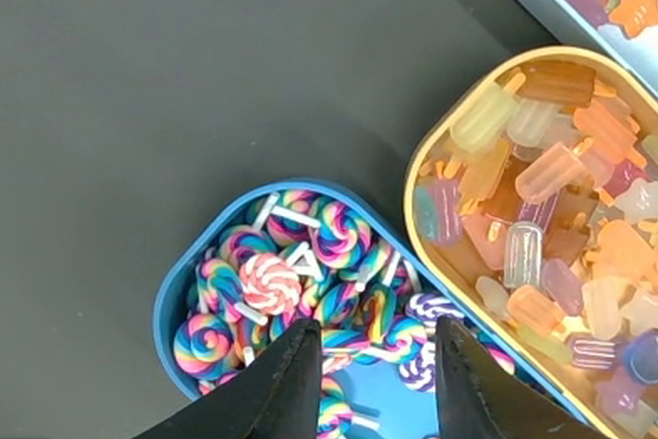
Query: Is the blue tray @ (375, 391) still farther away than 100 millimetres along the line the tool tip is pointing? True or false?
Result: false
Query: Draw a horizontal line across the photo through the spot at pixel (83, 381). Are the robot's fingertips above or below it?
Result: above
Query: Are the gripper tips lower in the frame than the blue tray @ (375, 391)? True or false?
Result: false
